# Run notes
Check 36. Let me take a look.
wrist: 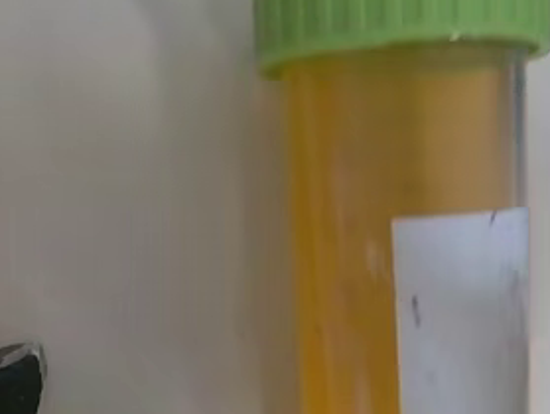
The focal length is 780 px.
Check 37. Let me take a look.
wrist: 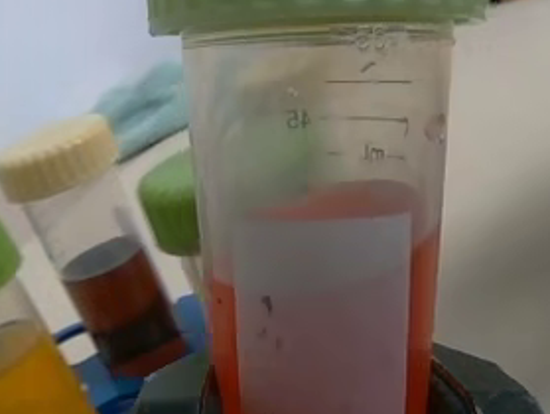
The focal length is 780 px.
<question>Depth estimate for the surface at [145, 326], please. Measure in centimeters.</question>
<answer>about 22.5 cm</answer>
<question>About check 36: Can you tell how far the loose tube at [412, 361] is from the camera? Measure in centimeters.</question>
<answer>about 8.9 cm</answer>
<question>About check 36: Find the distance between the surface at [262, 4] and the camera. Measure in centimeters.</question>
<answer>about 9.2 cm</answer>
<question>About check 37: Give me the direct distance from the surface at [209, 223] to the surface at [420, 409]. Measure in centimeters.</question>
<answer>about 3.0 cm</answer>
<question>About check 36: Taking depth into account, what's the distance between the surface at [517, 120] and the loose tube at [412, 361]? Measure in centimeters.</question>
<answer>about 3.1 cm</answer>
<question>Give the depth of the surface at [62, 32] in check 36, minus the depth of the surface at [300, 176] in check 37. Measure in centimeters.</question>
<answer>2.8 cm</answer>
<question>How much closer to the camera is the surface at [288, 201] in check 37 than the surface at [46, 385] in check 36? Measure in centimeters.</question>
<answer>2.4 cm</answer>
